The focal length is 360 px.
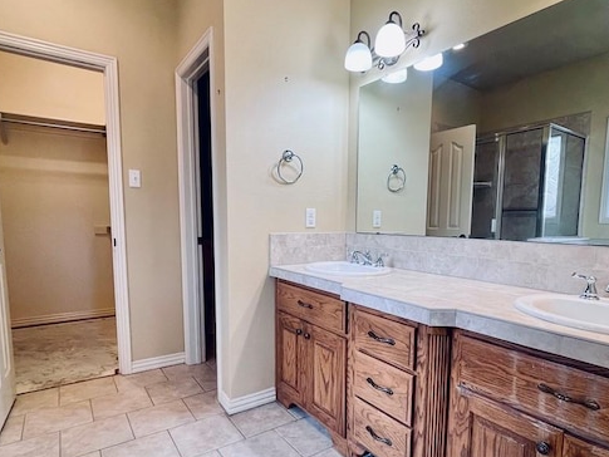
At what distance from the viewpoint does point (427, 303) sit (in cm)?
115

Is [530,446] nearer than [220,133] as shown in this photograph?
Yes

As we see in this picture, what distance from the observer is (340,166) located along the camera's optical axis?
2.27 metres

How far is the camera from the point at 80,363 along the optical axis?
2694mm

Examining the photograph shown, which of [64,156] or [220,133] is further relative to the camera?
[64,156]

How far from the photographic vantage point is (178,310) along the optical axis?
8.88ft

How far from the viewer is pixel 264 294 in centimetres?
206

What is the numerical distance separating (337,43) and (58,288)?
11.2 feet

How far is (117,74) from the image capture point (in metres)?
2.47

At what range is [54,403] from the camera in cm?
213

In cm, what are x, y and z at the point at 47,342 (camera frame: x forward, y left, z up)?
(312, 216, -97)

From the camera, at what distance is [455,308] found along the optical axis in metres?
1.09

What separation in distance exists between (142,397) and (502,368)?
207 cm

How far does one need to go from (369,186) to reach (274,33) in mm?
995

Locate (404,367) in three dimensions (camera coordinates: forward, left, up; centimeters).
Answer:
(123, -36, -49)

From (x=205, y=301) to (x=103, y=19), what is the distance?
6.72 feet

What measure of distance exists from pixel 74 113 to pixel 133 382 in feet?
8.34

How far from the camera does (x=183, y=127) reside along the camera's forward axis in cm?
258

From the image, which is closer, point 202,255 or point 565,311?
point 565,311

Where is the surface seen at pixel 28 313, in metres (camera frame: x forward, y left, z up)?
(3.54, 2.60, -0.82)

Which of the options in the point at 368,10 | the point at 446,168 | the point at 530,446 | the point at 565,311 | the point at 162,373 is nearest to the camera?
the point at 530,446

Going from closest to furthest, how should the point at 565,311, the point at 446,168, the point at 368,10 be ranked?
the point at 565,311 → the point at 446,168 → the point at 368,10

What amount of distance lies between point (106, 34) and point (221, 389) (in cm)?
233
